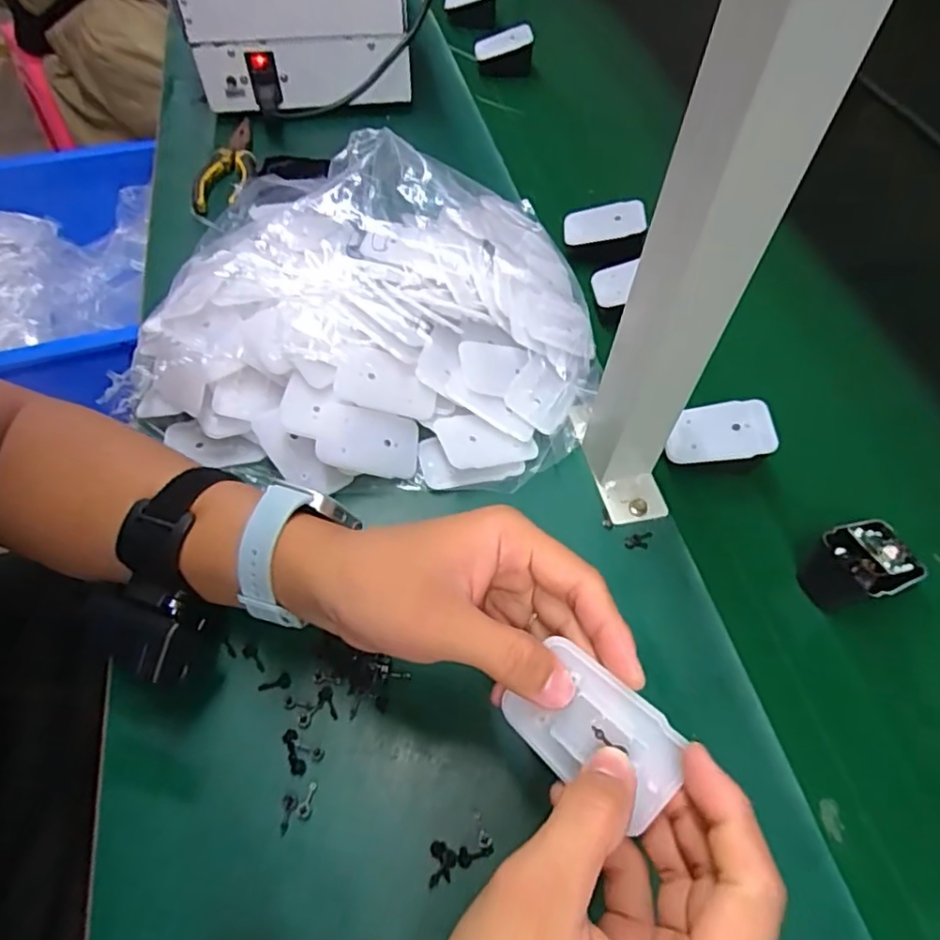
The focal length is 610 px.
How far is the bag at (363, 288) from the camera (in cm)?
45.6
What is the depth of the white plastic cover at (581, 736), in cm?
23.4
